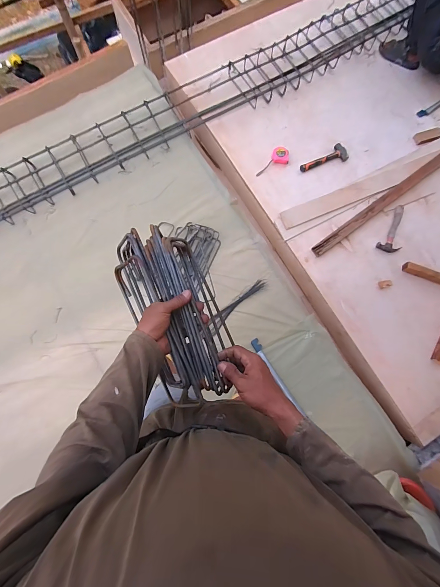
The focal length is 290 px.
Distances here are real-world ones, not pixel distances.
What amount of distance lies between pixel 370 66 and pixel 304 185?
3.391 feet

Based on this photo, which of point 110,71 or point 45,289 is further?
point 110,71

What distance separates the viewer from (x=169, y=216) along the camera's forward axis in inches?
62.55

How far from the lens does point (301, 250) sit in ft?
5.079

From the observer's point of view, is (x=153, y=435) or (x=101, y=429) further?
(x=153, y=435)

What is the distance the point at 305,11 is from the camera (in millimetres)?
1948

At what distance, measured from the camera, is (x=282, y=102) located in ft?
5.822

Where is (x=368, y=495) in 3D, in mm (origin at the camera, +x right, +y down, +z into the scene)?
(190, 258, 365)

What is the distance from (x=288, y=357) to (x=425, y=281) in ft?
2.618

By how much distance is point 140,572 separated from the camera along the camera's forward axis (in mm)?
158

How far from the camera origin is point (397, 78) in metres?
1.873

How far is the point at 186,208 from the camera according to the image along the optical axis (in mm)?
1596

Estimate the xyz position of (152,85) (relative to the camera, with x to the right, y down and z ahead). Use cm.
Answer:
(-44.2, -135.2, 186.3)

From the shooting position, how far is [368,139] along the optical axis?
1.632m

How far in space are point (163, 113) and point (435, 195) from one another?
1675 mm

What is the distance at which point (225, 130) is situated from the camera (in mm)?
1748

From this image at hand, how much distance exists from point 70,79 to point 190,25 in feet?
2.926

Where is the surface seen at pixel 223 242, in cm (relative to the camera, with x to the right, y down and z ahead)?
(1.6, -27.2, 153.7)

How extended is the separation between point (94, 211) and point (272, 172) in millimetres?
1054

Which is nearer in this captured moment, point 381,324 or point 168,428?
point 168,428

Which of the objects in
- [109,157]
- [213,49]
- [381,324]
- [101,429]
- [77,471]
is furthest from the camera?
[213,49]

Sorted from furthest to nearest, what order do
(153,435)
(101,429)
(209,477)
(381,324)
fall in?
(381,324), (153,435), (101,429), (209,477)

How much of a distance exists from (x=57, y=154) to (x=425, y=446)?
248.9 centimetres
